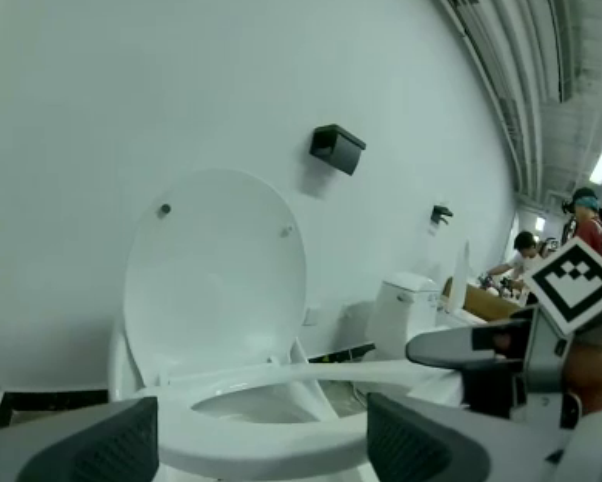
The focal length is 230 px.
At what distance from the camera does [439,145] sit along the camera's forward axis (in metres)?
1.449

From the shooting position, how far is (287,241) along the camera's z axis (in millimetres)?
499

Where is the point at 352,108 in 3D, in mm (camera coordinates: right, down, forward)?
(218, -542, 929)

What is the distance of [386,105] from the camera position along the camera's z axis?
41.49 inches

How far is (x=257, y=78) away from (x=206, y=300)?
68.1cm

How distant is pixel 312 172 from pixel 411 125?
2.457 feet

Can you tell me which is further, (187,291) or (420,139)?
(420,139)

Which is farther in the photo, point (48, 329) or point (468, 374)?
point (48, 329)

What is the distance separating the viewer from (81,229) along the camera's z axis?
455mm

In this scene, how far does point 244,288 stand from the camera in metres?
0.441

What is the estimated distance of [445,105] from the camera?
4.665 feet

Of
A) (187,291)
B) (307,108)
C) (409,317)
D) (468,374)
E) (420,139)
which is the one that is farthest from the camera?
(420,139)

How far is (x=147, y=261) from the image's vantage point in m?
0.320

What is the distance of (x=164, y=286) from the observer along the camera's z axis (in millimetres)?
339

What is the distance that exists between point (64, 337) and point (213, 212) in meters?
0.631

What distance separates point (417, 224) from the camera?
147.3 centimetres

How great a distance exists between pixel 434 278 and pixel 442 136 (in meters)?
1.128

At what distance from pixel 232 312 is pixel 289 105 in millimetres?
691

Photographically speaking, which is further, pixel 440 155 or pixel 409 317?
pixel 440 155

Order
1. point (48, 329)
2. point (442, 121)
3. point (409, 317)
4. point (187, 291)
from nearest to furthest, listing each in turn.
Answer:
point (187, 291), point (48, 329), point (409, 317), point (442, 121)

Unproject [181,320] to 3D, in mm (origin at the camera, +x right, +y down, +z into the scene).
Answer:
(-208, 135, 356)

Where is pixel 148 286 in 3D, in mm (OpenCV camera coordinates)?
(-243, 67, 320)

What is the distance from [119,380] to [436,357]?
414mm
